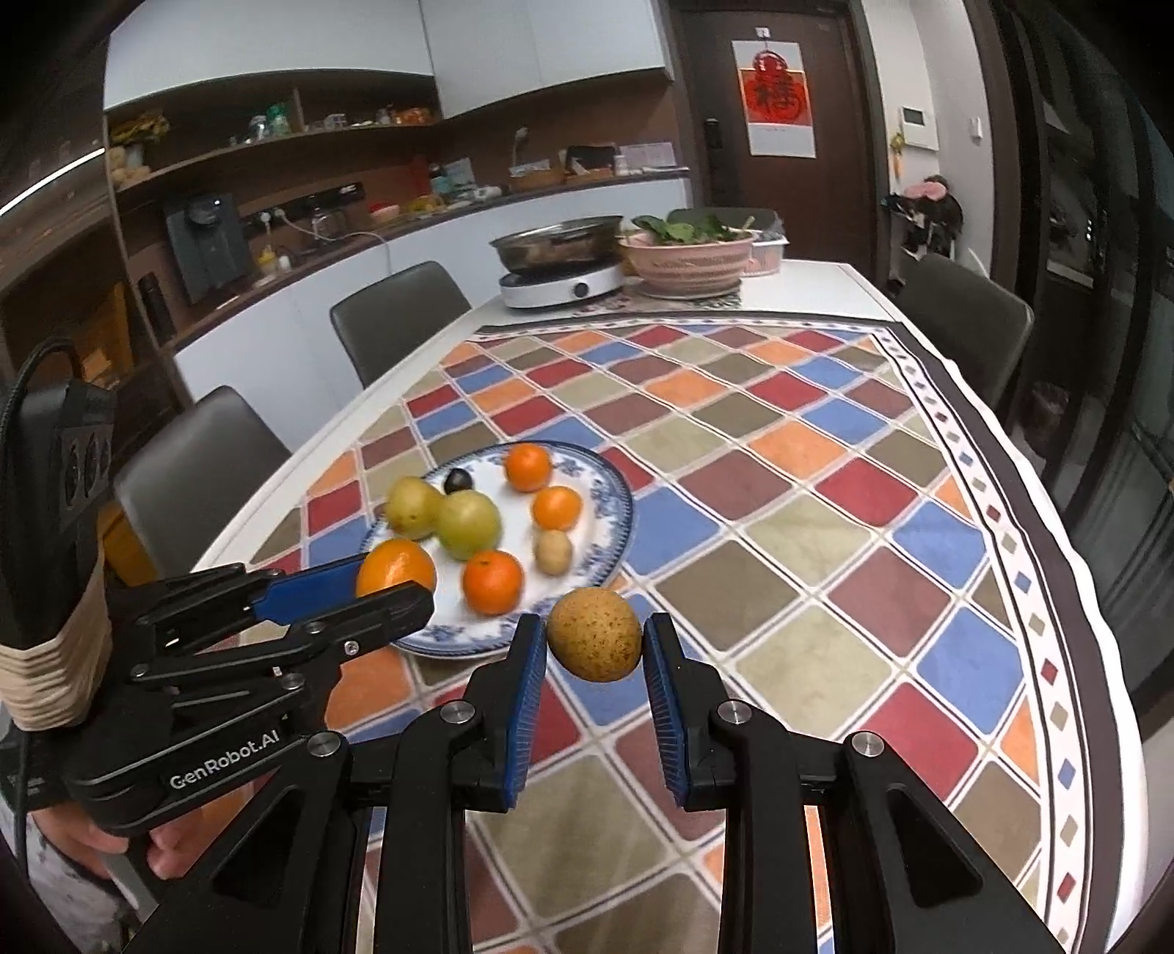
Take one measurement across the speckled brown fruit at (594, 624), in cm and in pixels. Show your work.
Real span ≈ 2.6 cm
Edge pixels: (594, 587), (594, 682)
Apparent span = 682 − 587 = 95 px
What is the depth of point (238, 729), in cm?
6.6
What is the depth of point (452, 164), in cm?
176.1
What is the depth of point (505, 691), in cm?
8.5
